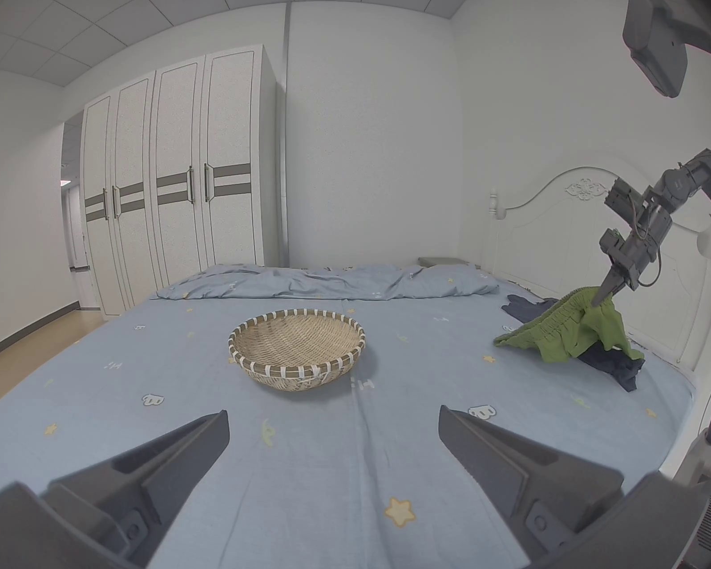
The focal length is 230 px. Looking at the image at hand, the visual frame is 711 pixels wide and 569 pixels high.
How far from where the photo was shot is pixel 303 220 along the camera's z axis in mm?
1840

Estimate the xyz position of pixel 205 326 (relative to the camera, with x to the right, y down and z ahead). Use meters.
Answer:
(-0.460, 0.124, 0.617)

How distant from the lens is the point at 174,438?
2.06 inches

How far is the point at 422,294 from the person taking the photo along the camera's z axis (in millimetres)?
959

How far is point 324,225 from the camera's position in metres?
1.87

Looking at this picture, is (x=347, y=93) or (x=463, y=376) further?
(x=347, y=93)

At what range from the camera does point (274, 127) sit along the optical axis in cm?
155.0

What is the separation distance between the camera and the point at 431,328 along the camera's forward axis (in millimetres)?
673

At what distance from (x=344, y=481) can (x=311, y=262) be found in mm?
1796

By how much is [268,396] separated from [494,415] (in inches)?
15.89

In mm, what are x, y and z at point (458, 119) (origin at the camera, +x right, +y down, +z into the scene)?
(951, -1494, 1770)

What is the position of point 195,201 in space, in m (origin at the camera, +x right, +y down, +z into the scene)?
(-0.988, -0.538, 1.206)

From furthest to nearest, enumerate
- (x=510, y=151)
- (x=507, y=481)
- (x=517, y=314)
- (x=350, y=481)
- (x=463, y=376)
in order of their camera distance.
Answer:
(x=510, y=151), (x=517, y=314), (x=463, y=376), (x=350, y=481), (x=507, y=481)

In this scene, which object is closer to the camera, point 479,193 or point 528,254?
point 528,254

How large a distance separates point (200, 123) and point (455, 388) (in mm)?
1795

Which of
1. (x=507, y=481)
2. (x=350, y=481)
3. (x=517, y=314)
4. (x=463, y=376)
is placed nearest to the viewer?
(x=507, y=481)

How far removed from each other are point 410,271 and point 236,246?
3.418 ft

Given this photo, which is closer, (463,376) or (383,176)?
(463,376)

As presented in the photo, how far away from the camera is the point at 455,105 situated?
1723 millimetres

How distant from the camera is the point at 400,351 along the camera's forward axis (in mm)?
543

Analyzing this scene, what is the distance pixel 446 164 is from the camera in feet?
6.16

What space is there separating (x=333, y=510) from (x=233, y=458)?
15.0 centimetres

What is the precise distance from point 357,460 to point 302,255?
70.04 inches
